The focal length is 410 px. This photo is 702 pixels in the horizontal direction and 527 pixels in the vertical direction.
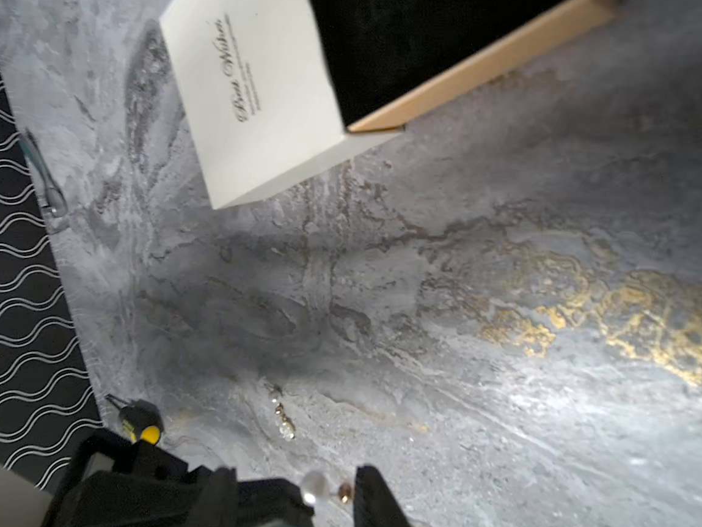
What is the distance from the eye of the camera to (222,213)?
254 mm

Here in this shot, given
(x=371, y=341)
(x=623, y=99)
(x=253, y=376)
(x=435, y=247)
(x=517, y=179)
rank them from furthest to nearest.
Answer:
(x=253, y=376) → (x=371, y=341) → (x=435, y=247) → (x=517, y=179) → (x=623, y=99)

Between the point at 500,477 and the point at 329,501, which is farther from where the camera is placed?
the point at 329,501

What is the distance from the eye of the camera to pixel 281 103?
0.15m

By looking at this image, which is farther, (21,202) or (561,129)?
(21,202)

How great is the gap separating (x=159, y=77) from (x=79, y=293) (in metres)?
0.38

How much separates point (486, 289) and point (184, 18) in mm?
168

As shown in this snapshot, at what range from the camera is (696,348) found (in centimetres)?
12.4

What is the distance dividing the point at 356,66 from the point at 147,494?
16.3 centimetres

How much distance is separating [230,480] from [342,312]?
124mm

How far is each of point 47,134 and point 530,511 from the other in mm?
577

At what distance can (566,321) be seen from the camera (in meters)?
0.14

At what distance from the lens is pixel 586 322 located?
139 millimetres

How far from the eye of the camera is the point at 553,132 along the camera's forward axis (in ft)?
0.43

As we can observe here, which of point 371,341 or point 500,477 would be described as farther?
point 371,341

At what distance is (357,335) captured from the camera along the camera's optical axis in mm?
203

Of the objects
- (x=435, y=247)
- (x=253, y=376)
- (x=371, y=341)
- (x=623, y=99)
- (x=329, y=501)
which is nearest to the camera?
(x=623, y=99)

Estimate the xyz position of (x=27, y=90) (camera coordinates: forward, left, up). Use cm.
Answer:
(47.4, 41.7, 20.7)

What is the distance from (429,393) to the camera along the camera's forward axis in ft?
0.60

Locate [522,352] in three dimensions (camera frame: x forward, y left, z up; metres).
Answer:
(0.154, -0.059, -0.029)

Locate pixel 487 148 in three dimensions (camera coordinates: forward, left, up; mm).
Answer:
(145, -45, 36)

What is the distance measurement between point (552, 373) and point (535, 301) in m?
0.02

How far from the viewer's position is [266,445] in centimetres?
28.3
